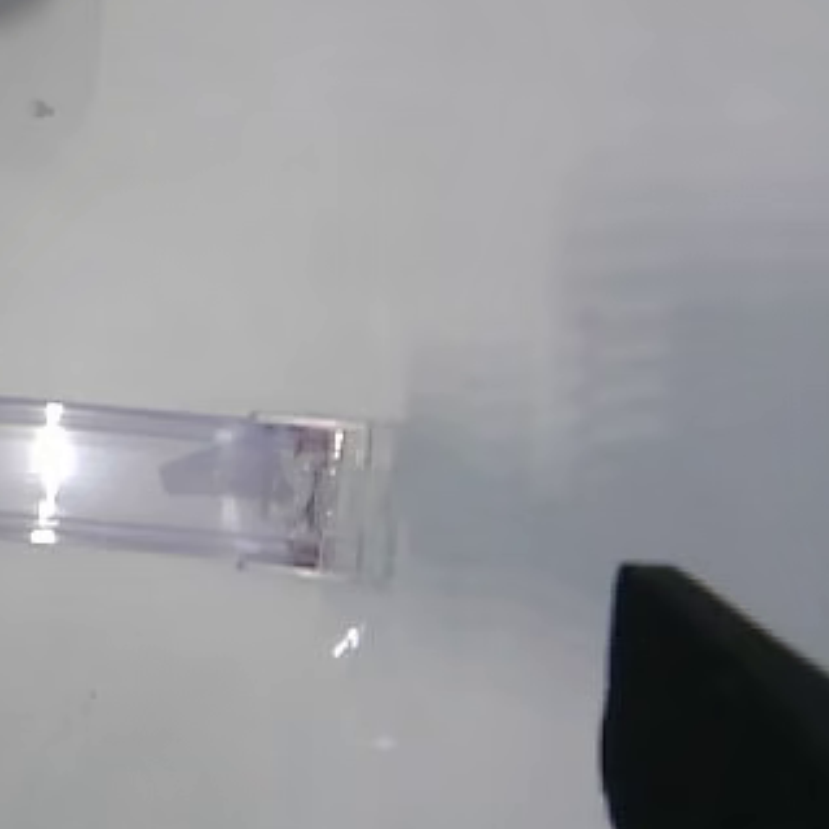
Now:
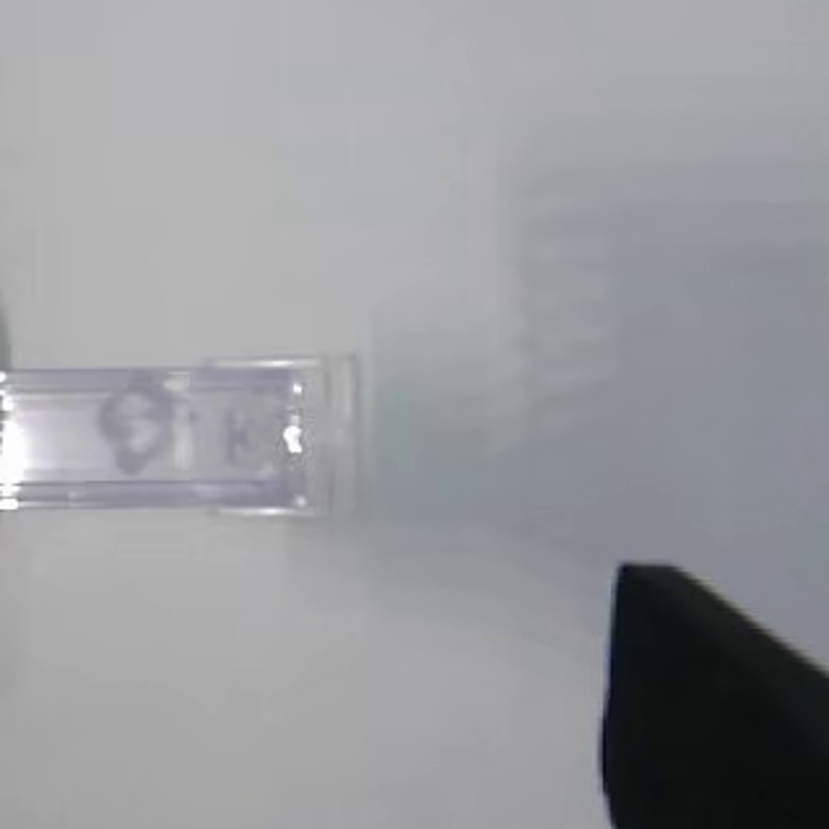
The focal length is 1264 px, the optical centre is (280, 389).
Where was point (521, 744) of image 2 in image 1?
[584, 216]
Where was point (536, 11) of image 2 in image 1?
out of view
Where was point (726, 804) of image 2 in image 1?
on the gripper
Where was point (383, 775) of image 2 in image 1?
[441, 237]
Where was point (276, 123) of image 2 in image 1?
out of view
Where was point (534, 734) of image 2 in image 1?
[599, 206]
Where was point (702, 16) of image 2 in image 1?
out of view
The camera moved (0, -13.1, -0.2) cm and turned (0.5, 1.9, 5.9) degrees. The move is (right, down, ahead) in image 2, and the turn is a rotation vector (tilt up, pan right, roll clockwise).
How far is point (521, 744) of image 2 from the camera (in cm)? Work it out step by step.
In image 1: (584, 216)
Lens distortion: small
Corrected for the turn = (584, 216) rotated by (-0.5, -1.9, -5.9) degrees = (521, 200)
Disparity in y = 200 - 744 = -544 px
Pixels from centre = 200 - 389 = -189 px
Depth = (focal length × move down - pixels from centre × move ahead) / disparity = (1264 × (-13.1) - (-189) × (-0.2)) / (-544) = (-16558.4 - 37.8) / (-544) = -16596.2 / (-544) = 30.5 cm
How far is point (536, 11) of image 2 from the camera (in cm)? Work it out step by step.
In image 1: out of view, so can't triangulate
Estimated depth ≈ 30.4 cm
